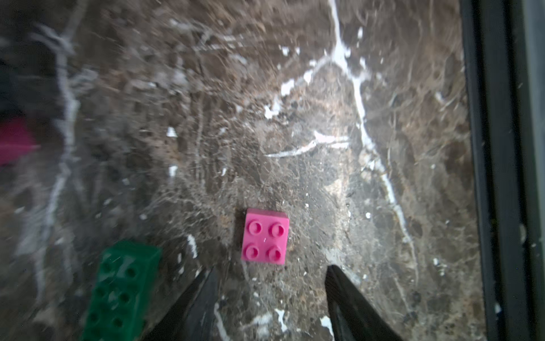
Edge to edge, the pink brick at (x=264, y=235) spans 3.2 cm.
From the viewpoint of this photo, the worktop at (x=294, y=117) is 15.9 cm away.
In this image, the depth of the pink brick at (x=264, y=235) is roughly 13.7 cm.
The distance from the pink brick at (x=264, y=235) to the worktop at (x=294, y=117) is 9.0 cm.
